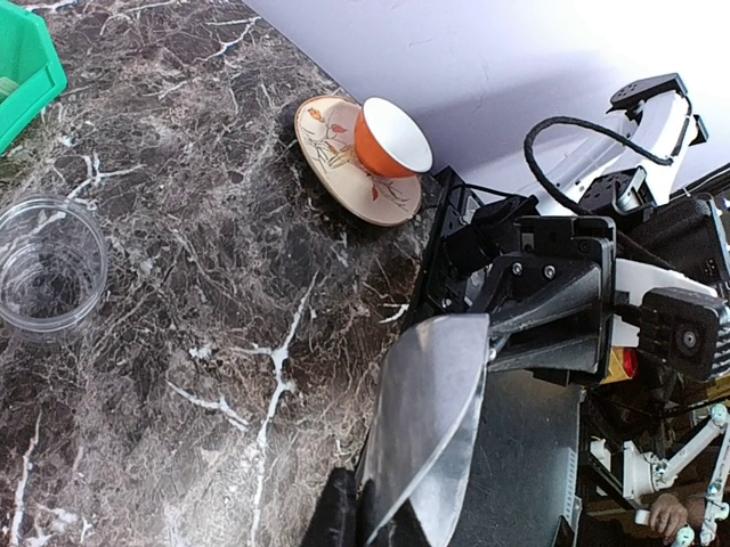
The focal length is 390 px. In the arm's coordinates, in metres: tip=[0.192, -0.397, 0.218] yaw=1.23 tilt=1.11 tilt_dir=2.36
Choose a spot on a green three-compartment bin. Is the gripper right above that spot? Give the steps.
Green three-compartment bin: pixel (41, 71)
Spot straight below the gripper: (170, 468)
Gap right in the image ≈ -0.199 m
Gap up in the image ≈ 0.252 m
Image right, in the arm's axes = (cos(yaw), sin(yaw)) = (cos(1.23), sin(1.23)) = (0.334, 0.942)
Image up, in the arm's axes = (-sin(yaw), cos(yaw)) = (-0.942, 0.334)
Move = gap right × image right + gap up × image up = -0.199 × (0.334, 0.942) + 0.252 × (-0.942, 0.334) = (-0.304, -0.103) m
New position = tip + move = (0.192, -0.397) + (-0.304, -0.103) = (-0.112, -0.500) m
Distance to move = √((-0.304)² + (-0.103)²) = 0.321 m
Lined up (within 0.02 m)? 0.321 ≥ 0.02, so no
